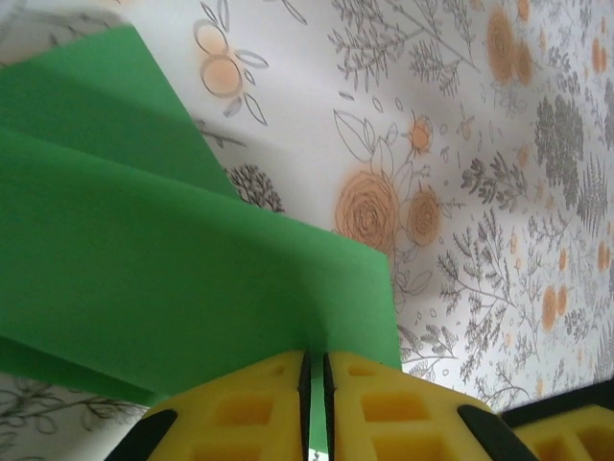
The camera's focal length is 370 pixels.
Pixel (446, 162) is how far from the camera?
19.3 cm
Along the viewing direction, how far away is pixel (294, 55)?
12.3 cm
Between pixel (484, 306) and pixel (118, 347), which is further from where the shot was taken?
Pixel (484, 306)
Which has the larger distance to the camera, pixel (539, 74) or pixel (125, 81)?
Pixel (539, 74)
dist pixel (484, 306) to pixel (539, 74)?
19.5 cm
What depth would a depth sensor at the camera report for pixel (129, 74)?
8.5 cm
